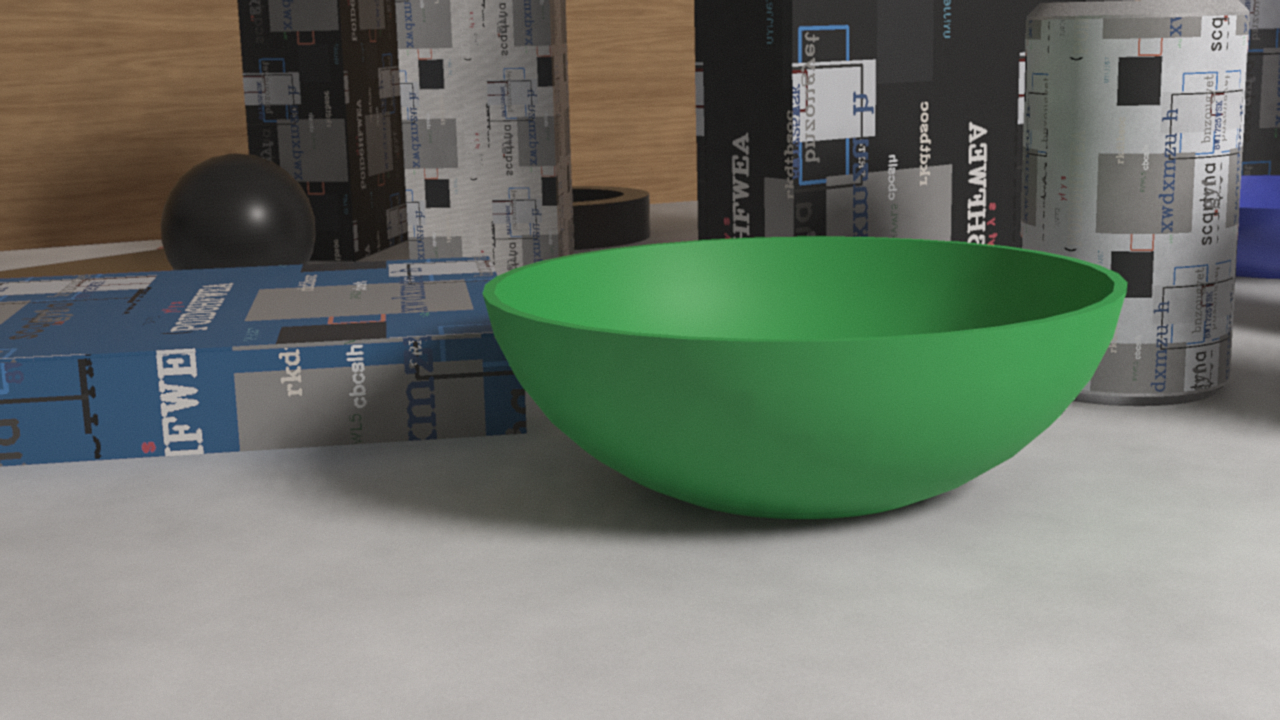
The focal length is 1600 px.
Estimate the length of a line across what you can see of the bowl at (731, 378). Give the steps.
Real span: about 13.6 cm
Edge pixels: (517, 378), (1090, 378)
Apparent span = 1090 - 517 = 573 px
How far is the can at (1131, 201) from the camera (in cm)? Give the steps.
Real span: about 6.4 cm
Edge pixels: (1022, 199), (1238, 204)
Apparent span = sqrt((1238 - 1022)^2 + (204 - 199)^2) = 216 px
Depth = focal length * real span / apparent span = 1600 * 6.4 / 216 = 47.4 cm
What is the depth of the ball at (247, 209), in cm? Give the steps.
Real span: about 6.2 cm
Edge pixels: (162, 213), (310, 207)
Apparent span = sqrt((310 - 162)^2 + (213 - 207)^2) = 148 px
Depth = focal length * real span / apparent span = 1600 * 6.2 / 148 = 67.0 cm
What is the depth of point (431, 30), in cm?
71.0
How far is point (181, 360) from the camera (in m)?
0.457
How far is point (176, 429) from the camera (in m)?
0.461
